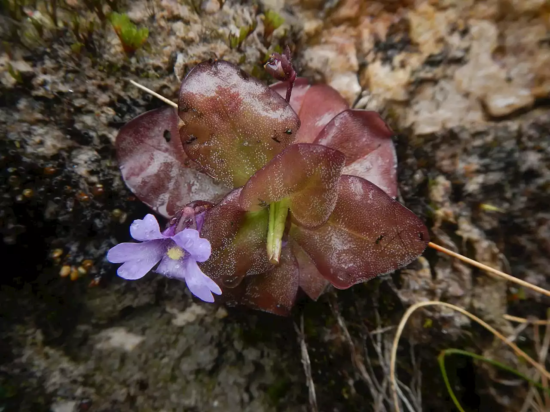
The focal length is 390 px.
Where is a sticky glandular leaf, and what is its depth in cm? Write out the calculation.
Location: (362, 235)
Opposite edges: (304, 249), (420, 221)
Size in the image = sqrt((420 - 304)^2 + (249 - 221)^2) = 119 px
True size ≈ 2.7 cm
Depth = focal length * true size / size in the image = 390 * 2.7 / 119 = 8.8 cm
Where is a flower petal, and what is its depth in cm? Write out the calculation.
Location: (135, 251)
Opposite edges: (106, 255), (163, 247)
Size in the image = sqrt((163 - 106)^2 + (255 - 247)^2) = 58 px
True size ≈ 1.1 cm
Depth = focal length * true size / size in the image = 390 * 1.1 / 58 = 7.4 cm
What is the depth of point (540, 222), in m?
0.10
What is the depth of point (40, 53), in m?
0.10
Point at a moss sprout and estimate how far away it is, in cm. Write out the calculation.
Location: (129, 32)
Opposite edges: (113, 13), (140, 46)
Size in the image = sqrt((140 - 113)^2 + (46 - 13)^2) = 43 px
True size ≈ 1.1 cm
Depth = focal length * true size / size in the image = 390 * 1.1 / 43 = 10.0 cm
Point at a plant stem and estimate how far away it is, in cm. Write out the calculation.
Location: (276, 228)
Opposite edges: (271, 262), (280, 200)
Size in the image = sqrt((280 - 271)^2 + (262 - 200)^2) = 63 px
True size ≈ 1.4 cm
Depth = focal length * true size / size in the image = 390 * 1.4 / 63 = 8.7 cm
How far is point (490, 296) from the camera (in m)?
0.10
